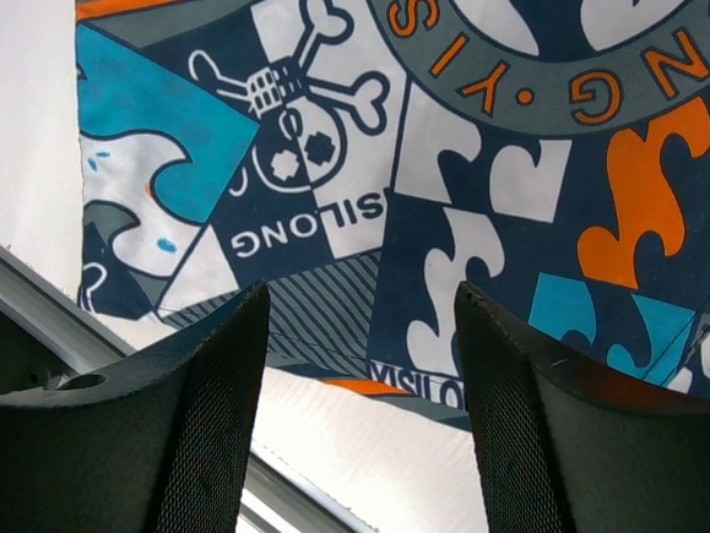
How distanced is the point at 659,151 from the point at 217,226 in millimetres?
200

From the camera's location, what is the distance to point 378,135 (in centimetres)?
21.5

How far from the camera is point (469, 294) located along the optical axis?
0.450ft

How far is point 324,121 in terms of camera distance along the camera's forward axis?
221mm

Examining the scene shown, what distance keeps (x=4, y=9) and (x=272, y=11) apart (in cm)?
17.1

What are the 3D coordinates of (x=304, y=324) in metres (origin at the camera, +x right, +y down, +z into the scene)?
(-0.025, 0.028, 0.243)

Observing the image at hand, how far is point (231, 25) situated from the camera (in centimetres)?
21.5

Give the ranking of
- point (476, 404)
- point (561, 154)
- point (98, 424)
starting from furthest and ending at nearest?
1. point (561, 154)
2. point (476, 404)
3. point (98, 424)

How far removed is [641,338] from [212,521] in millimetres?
182

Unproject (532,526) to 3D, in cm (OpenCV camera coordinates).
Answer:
(3.3, 4.8, 8.7)

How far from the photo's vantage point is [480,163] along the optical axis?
20.3 cm

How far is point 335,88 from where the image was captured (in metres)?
0.215

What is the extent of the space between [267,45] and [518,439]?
0.194m

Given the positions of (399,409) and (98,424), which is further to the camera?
(399,409)

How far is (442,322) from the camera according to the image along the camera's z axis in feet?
0.734

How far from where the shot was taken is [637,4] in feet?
0.581

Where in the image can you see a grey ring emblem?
[552, 52]

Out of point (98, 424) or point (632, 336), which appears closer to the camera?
point (98, 424)
